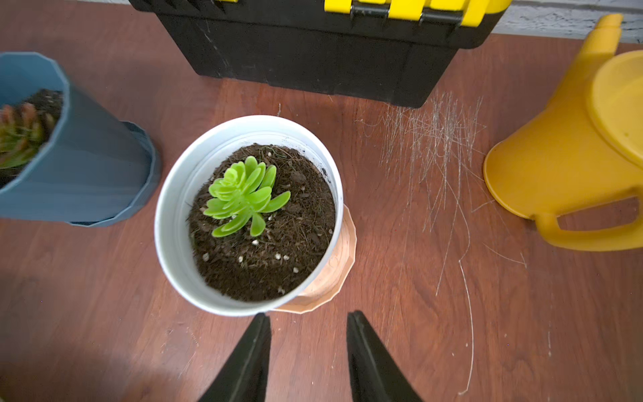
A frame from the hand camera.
Query: Relative to the gripper, is the small white pot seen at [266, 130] on the left? Yes or no?
Result: Yes
Query: From where this photo was taken, how far away is the yellow watering can? (in m)
Result: 0.181
Query: If I wanted my jaws lined up with the green succulent seen at [242, 191], how far would I slide sideways? (in m)
Result: left 0.051
Query: Aligning with the yellow watering can. Lateral correction? Vertical correction? (in m)
Result: right 0.206 and up 0.029
Query: Seen from my wrist camera, is the small white pot above or below my line, and how far? (in m)
Result: up 0.052
Query: How far should the end effector advance along its axis to be level with the small white pot? (in m)
Result: 0.118
Query: How far does the hand have to reach forward to get level with the green succulent seen at [242, 191]? (in m)
Result: 0.085
Query: tell me up or down in the wrist image to point at the green succulent seen at [242, 191]
Result: up
